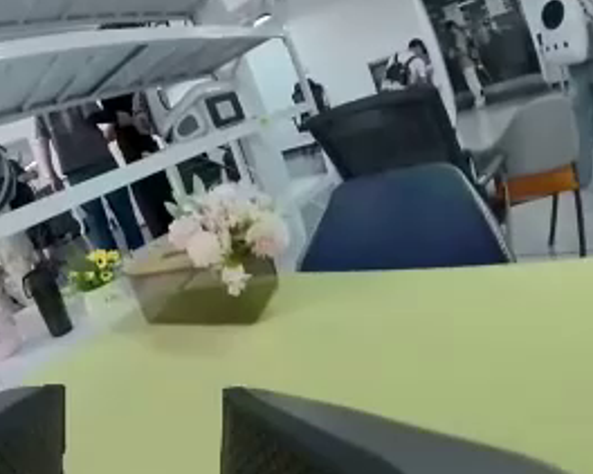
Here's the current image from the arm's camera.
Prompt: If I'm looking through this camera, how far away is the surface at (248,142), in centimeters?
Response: 228.3 cm

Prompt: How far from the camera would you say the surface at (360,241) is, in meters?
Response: 0.791 m

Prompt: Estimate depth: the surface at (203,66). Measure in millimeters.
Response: 1827 mm

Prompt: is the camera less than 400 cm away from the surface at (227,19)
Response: yes

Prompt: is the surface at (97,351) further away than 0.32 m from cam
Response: yes

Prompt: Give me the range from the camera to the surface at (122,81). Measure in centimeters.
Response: 139.2 cm

